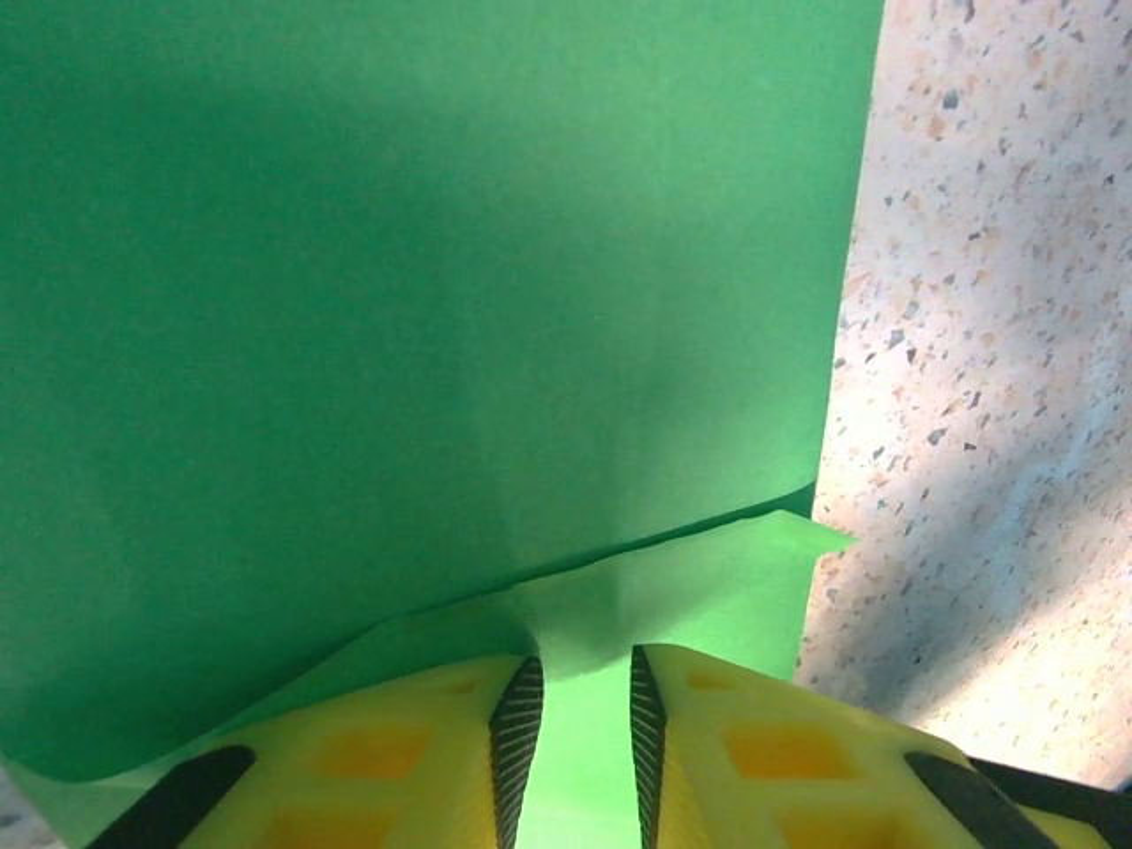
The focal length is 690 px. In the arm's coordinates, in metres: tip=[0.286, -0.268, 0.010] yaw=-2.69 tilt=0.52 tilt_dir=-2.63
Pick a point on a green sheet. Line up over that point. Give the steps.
Green sheet: pixel (720, 591)
Where the gripper would land: (565, 663)
Offset right in the picture ≈ 0.026 m
Offset up in the picture ≈ 0.003 m
Picture right, in the arm's axes = (cos(yaw), sin(yaw)) = (cos(-2.69), sin(-2.69)) = (-0.900, -0.436)
Picture up, in the arm's axes = (-sin(yaw), cos(yaw)) = (0.436, -0.900)
Move = offset right × picture right + offset up × picture up = 0.026 × (-0.900, -0.436) + 0.003 × (0.436, -0.900) = (-0.022, -0.014) m
Goal = tip + move = (0.286, -0.268) + (-0.022, -0.014) = (0.264, -0.282) m
Distance to move = √((-0.022)² + (-0.014)²) = 0.026 m
Lined up to begin with (within 0.02 m)? 0.026 ≥ 0.02, so no
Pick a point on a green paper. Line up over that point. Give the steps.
Green paper: pixel (407, 308)
Where the gripper would land: (565, 663)
Offset right in the picture ≈ -0.017 m
Offset up in the picture ≈ 0.054 m
Picture right, in the arm's axes = (cos(yaw), sin(yaw)) = (cos(-2.69), sin(-2.69)) = (-0.900, -0.436)
Picture up, in the arm's axes = (-sin(yaw), cos(yaw)) = (0.436, -0.900)
Move = offset right × picture right + offset up × picture up = -0.017 × (-0.900, -0.436) + 0.054 × (0.436, -0.900) = (0.039, -0.041) m
Goal = tip + move = (0.286, -0.268) + (0.039, -0.041) = (0.325, -0.309) m
Distance to move = √(0.039² + (-0.041)²) = 0.057 m
Lined up to begin with (within 0.02 m)? 0.057 ≥ 0.02, so no
